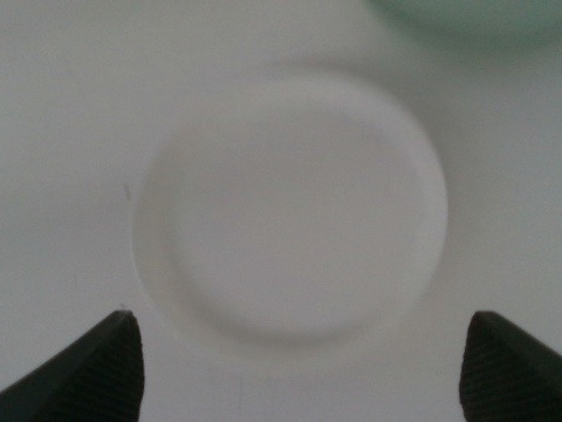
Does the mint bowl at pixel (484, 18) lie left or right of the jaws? right
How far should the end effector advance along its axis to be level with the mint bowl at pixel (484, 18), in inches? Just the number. 10.0
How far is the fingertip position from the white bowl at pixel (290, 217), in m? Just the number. 0.202
